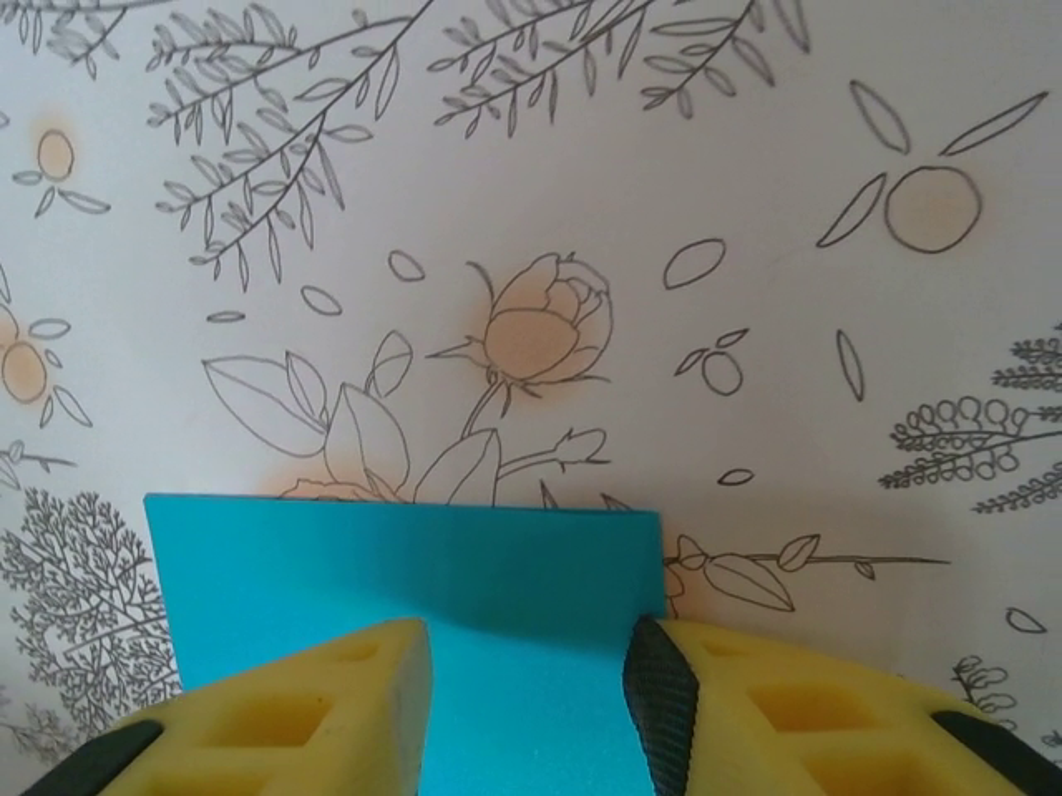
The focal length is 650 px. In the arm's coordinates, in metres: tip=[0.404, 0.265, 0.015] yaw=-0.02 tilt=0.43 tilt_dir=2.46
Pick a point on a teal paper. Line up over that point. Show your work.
Teal paper: at (528, 597)
Where the gripper would land: (551, 633)
Error right in the picture ≈ -0.004 m
Error up in the picture ≈ 0.005 m
Picture right, in the arm's axes = (cos(yaw), sin(yaw)) = (cos(-0.02), sin(-0.02)) = (1.000, -0.020)
Picture up, in the arm's axes = (-sin(yaw), cos(yaw)) = (0.020, 1.000)
Move = error right * picture right + error up * picture up = -0.004 * (1.000, -0.020) + 0.005 * (0.020, 1.000) = (-0.004, 0.005) m
Target = tip + move = (0.404, 0.265) + (-0.004, 0.005) = (0.400, 0.270) m
Distance to move = sqrt((-0.004)^2 + 0.005^2) = 0.006 m
Lined up before the move (within 0.02 m)? 0.006 < 0.02, so yes
